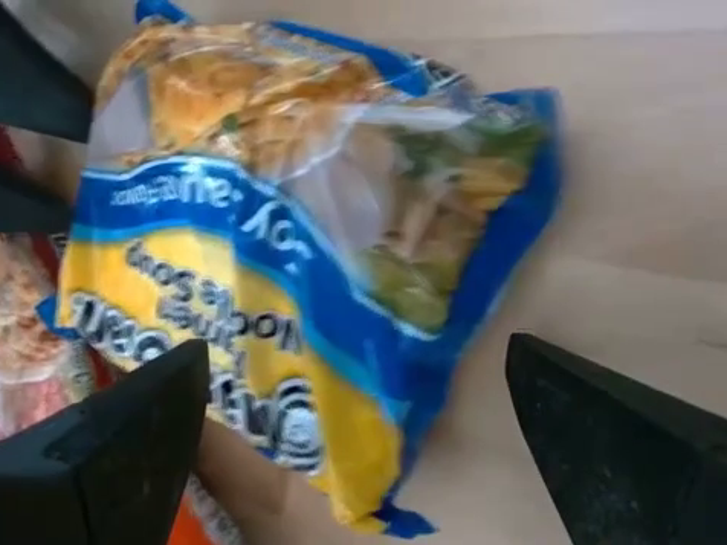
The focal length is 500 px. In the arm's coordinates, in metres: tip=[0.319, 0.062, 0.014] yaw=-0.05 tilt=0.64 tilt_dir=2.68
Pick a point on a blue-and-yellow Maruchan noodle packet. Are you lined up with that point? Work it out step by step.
Blue-and-yellow Maruchan noodle packet: at (301, 261)
Spot straight below the gripper: (361, 360)
Gap right in the picture ≈ -0.011 m
Gap up in the picture ≈ 0.021 m
Picture right, in the arm's axes = (cos(yaw), sin(yaw)) = (cos(-0.05), sin(-0.05)) = (0.999, -0.050)
Picture up, in the arm's axes = (-sin(yaw), cos(yaw)) = (0.050, 0.999)
Move = gap right · picture right + gap up · picture up = -0.011 · (0.999, -0.050) + 0.021 · (0.050, 0.999) = (-0.010, 0.022) m
New position = tip + move = (0.319, 0.062) + (-0.010, 0.022) = (0.309, 0.084) m
Length of the move = √((-0.010)² + 0.022²) = 0.024 m
Lined up (within 0.02 m)? 0.024 ≥ 0.02, so no
